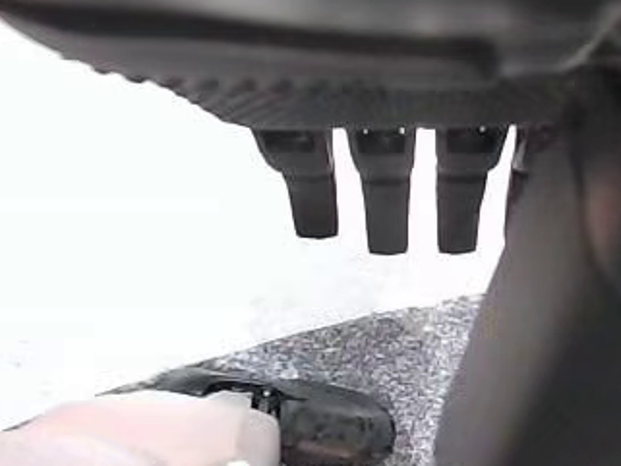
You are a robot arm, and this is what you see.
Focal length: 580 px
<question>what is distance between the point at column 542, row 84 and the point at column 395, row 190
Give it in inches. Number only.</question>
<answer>4.2</answer>
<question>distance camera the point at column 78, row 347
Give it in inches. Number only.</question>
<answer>20.7</answer>
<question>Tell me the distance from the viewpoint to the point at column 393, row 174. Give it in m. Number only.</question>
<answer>0.160</answer>
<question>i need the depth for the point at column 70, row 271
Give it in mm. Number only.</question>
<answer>545</answer>
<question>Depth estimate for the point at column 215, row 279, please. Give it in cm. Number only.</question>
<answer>54.2</answer>
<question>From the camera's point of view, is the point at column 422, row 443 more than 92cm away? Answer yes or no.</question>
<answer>No.</answer>
